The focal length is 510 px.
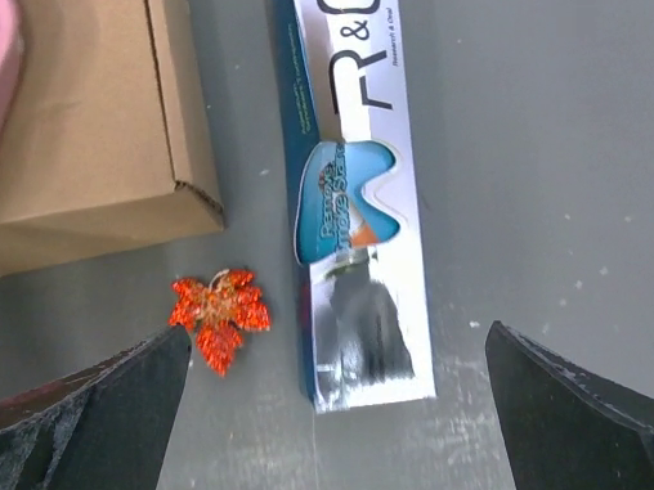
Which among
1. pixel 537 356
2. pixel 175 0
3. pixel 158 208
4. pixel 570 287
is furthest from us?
pixel 570 287

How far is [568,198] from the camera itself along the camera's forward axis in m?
0.24

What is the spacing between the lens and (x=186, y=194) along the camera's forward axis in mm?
178

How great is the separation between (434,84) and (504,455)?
177mm

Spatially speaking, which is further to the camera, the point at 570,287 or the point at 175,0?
the point at 570,287

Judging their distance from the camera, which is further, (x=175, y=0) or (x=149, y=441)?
(x=175, y=0)

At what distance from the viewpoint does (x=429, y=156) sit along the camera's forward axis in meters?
0.24

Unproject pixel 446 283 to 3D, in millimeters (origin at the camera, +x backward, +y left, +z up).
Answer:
(-231, -55, -18)

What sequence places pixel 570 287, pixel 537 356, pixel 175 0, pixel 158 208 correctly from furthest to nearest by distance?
pixel 570 287
pixel 175 0
pixel 158 208
pixel 537 356

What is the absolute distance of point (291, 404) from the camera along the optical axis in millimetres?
224

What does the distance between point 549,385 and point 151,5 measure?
0.17 m

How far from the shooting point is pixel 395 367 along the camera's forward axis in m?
0.19

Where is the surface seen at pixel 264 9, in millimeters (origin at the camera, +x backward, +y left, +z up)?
(-245, 29, 112)

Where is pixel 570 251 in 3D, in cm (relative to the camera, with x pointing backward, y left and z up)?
(-23.3, -11.6, -0.3)

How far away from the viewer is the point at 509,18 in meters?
0.25

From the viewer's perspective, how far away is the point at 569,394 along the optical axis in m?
0.09

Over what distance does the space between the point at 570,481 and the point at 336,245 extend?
4.57 inches

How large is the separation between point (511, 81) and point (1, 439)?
0.24 metres

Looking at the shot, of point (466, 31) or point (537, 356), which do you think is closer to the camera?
point (537, 356)

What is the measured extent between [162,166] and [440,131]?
0.13 meters

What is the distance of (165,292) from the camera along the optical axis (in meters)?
0.23

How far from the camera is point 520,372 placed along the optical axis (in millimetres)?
120

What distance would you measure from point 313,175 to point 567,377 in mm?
128
